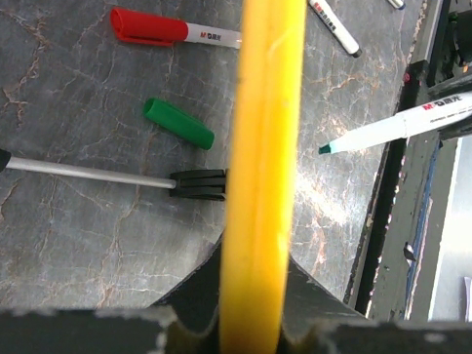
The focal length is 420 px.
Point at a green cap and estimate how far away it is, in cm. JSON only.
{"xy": [162, 112], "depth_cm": 21.8}
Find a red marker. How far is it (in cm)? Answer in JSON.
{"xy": [141, 28], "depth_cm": 21.0}
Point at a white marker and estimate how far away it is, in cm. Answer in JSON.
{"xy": [454, 107], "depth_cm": 15.9}
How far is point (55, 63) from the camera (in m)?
0.19
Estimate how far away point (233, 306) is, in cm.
6.0
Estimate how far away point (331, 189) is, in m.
0.34
